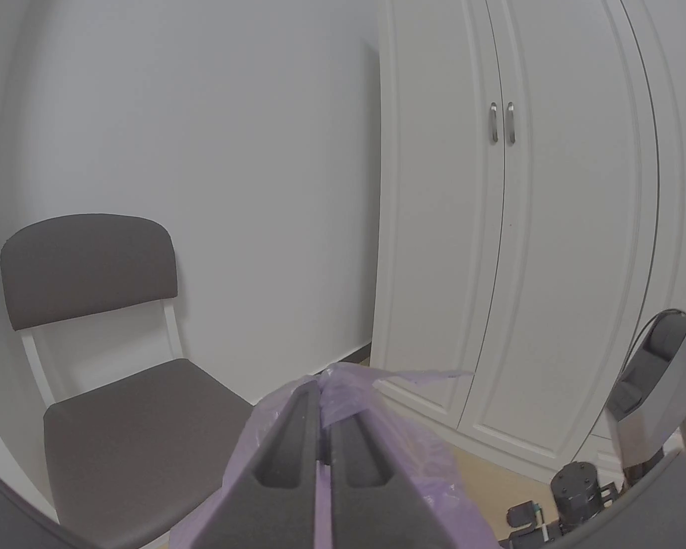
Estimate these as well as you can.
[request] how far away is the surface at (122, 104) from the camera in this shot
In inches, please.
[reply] ~15.5 inches.
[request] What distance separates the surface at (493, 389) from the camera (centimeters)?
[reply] ~70.2 centimeters.
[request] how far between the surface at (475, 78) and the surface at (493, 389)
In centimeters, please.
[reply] ~90.3 centimeters.
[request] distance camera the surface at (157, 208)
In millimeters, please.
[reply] ~529 millimeters.
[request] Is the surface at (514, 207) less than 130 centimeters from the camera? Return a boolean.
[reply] True
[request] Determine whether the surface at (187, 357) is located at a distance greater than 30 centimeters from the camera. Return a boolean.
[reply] True
